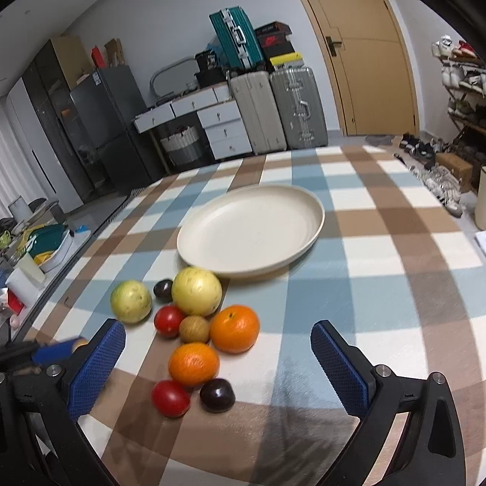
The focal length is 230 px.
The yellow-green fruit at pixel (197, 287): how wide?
About 4.7 cm
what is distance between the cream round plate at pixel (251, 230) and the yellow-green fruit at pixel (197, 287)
About 14.0 cm
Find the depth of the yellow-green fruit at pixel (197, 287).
About 20.7 cm
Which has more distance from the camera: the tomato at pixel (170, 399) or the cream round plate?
The cream round plate
